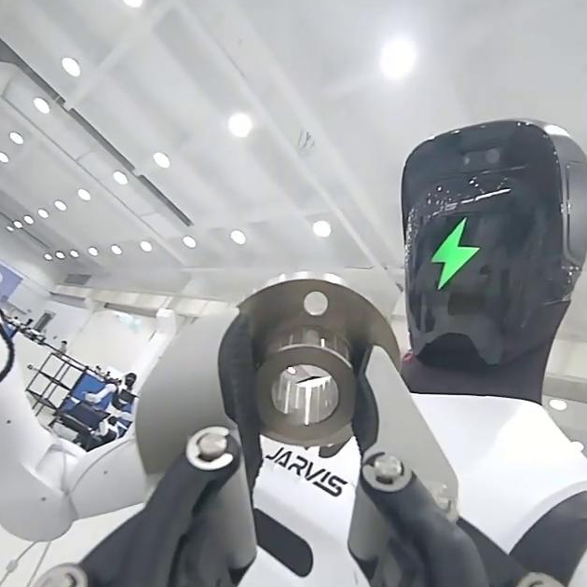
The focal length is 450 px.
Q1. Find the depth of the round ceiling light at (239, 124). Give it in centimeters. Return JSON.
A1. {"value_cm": 556.9}

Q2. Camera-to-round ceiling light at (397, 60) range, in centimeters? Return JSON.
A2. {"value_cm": 421.6}

